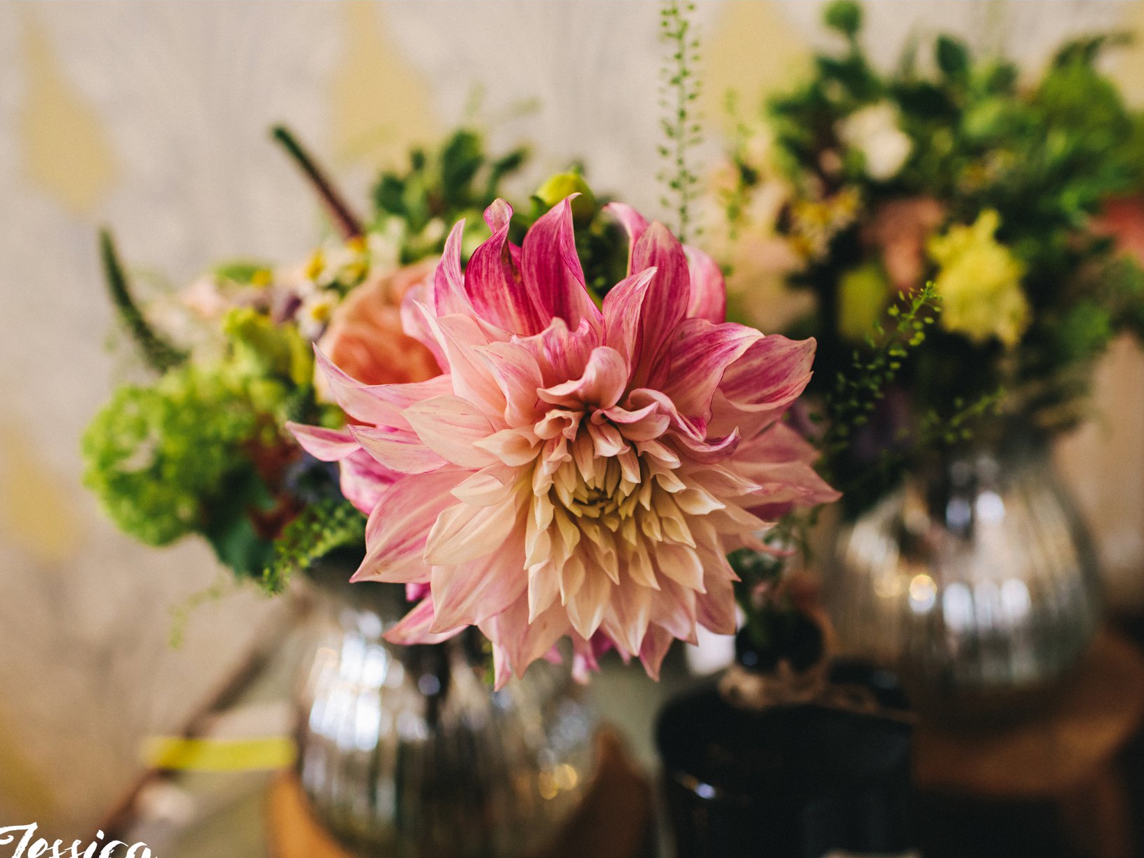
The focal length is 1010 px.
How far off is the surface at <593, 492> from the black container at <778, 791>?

approx. 12.7 centimetres

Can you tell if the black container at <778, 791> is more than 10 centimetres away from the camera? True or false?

true

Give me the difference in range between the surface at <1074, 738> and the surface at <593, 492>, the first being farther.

approx. 19.9 centimetres

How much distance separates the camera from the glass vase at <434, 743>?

approx. 36.0 centimetres

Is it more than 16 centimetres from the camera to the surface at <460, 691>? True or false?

true

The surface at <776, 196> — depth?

approx. 40.4 centimetres

